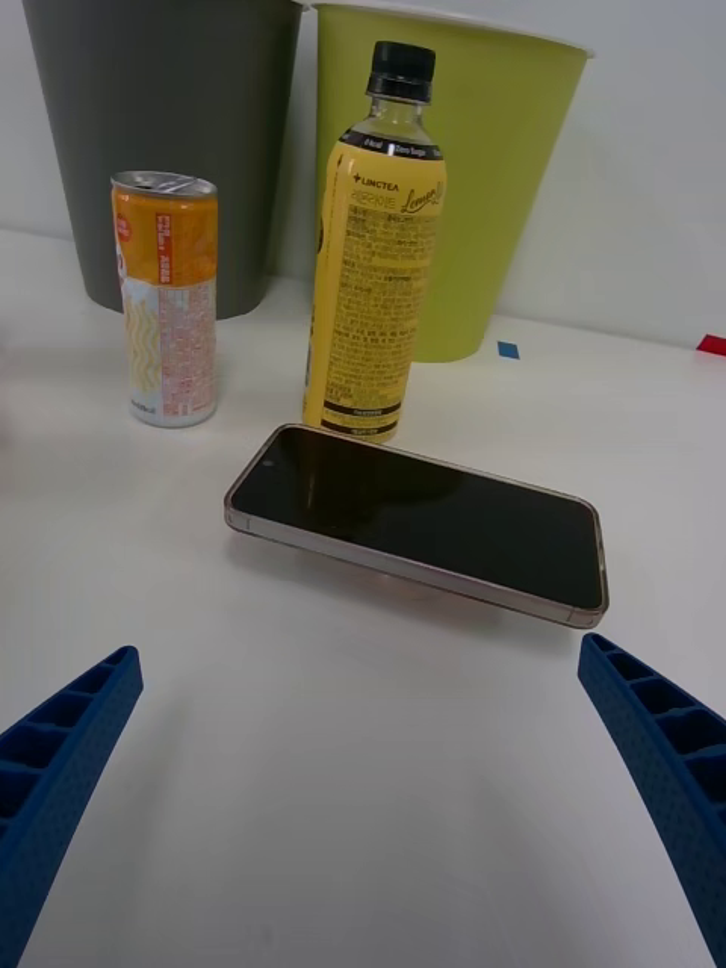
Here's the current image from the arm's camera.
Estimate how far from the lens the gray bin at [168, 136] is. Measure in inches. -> 16.1 inches
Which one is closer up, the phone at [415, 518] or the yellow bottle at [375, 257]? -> the phone
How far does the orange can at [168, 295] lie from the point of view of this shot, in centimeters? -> 31.1 centimeters
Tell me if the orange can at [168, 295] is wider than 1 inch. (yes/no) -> yes
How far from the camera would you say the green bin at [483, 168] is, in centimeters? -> 41.5 centimeters
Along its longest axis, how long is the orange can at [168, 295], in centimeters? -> 13.9 centimeters
